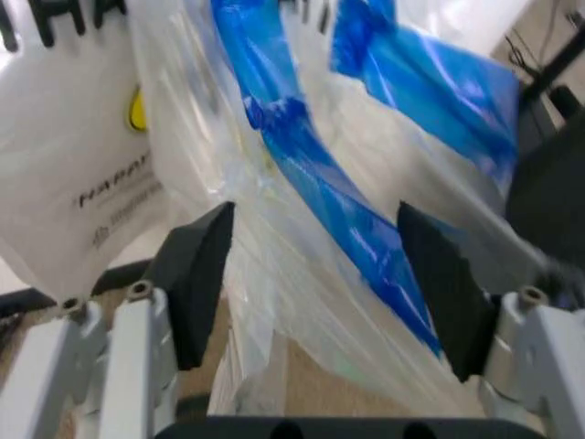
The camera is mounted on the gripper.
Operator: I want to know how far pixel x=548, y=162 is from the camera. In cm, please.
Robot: About 53.8 cm
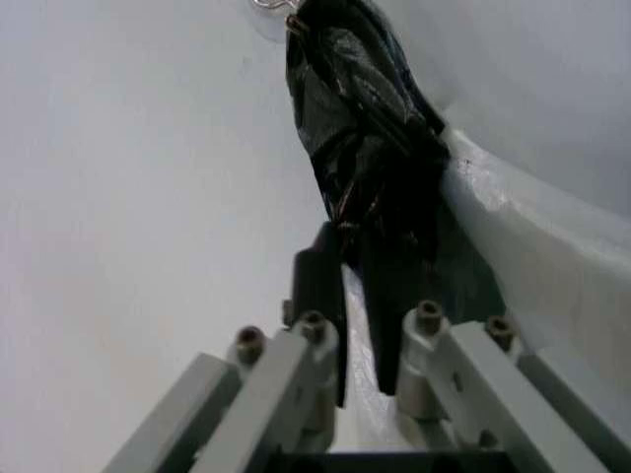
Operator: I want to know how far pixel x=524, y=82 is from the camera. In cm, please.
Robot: About 11.6 cm
